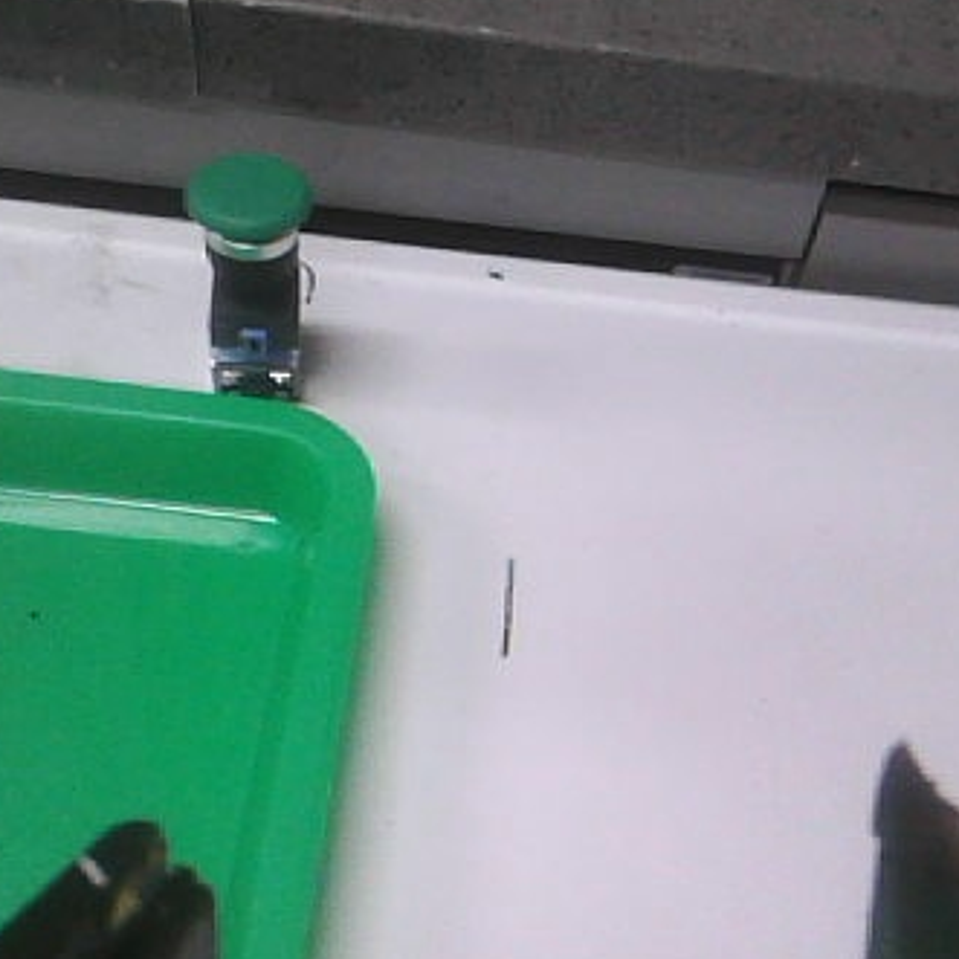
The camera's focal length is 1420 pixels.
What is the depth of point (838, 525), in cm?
47.7
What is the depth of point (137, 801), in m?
0.382
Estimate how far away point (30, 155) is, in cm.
53.5
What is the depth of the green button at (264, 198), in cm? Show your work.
Real size ≈ 3.7 cm
Endpoints: (186, 198), (311, 198)
Size in the image = 311 - 186 = 125 px
Depth = focal length × real size / size in the image = 1420 × 3.7 / 125 = 42.0 cm
